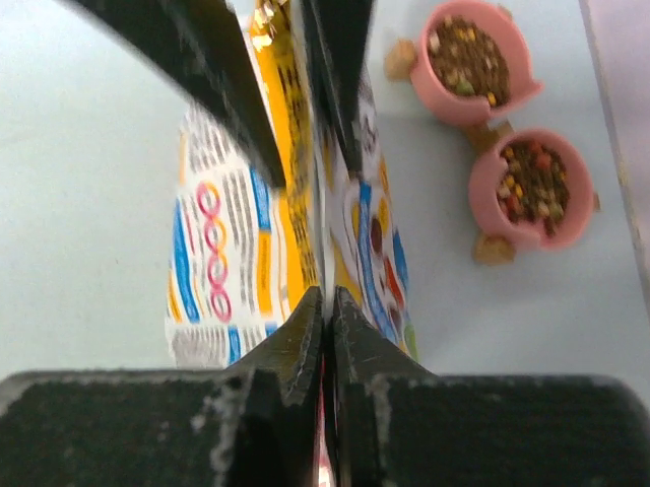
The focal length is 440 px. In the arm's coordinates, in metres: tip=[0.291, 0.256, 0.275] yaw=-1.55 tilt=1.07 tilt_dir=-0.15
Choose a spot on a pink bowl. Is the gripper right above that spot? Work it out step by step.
Pink bowl: at (461, 111)
Going straight down, the gripper lands at: (242, 308)
Offset right in the image ≈ 0.202 m
Offset up in the image ≈ 0.193 m
Image right, in the arm's axes = (cos(yaw), sin(yaw)) = (cos(-1.55), sin(-1.55)) = (0.021, -1.000)
Image up, in the arm's axes = (-sin(yaw), cos(yaw)) = (1.000, 0.021)
Move = offset right × image right + offset up × image up = 0.202 × (0.021, -1.000) + 0.193 × (1.000, 0.021) = (0.197, -0.198) m
Target = tip + move = (0.291, 0.256) + (0.197, -0.198) = (0.488, 0.058) m
Distance to move = √(0.197² + (-0.198)²) = 0.279 m
Lined up (within 0.02 m)? 0.279 ≥ 0.02, so no
